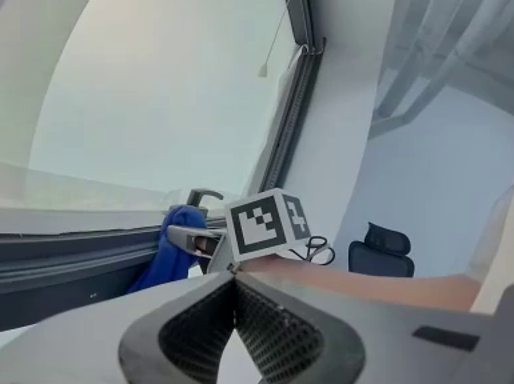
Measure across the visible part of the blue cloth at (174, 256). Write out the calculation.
True span ≈ 5.5 cm
Edge pixels: (157, 248), (191, 265)
Span in the image = √((191 − 157)² + (265 − 248)²) = 38 px
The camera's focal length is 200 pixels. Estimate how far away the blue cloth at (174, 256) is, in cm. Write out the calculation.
Depth = focal length × true span ÷ span in the image = 200 × 5.5 ÷ 38 = 28.9 cm
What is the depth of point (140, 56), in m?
0.240
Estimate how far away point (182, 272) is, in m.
0.277
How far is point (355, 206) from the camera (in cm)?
154.3
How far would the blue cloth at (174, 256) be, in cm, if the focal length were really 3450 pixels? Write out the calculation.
Depth = focal length × true span ÷ span in the image = 3450 × 5.5 ÷ 38 = 499.3 cm
